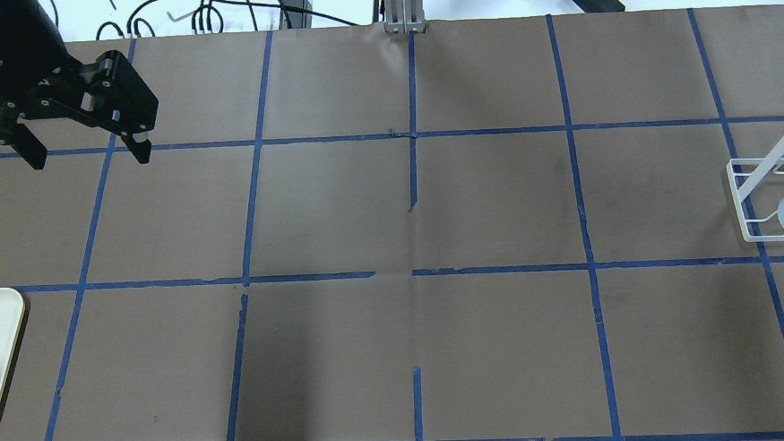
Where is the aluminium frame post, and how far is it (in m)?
(403, 0), 1.003 m
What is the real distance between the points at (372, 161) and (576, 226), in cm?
32.0
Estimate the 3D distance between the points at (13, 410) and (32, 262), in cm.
22.3
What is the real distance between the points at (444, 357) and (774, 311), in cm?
44.3
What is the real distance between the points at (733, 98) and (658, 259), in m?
0.33
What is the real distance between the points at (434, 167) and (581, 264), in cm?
26.4
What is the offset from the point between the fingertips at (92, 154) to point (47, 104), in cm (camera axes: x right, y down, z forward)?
1.1, -1.8, -8.7
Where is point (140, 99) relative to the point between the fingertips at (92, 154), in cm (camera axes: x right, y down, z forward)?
7.0, -2.6, -7.0
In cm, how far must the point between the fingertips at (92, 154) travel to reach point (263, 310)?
37.5
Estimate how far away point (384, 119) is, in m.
0.99
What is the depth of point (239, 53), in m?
1.08
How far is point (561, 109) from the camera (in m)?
0.99
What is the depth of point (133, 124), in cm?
48.9
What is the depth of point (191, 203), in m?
0.95
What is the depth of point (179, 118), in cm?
102.6
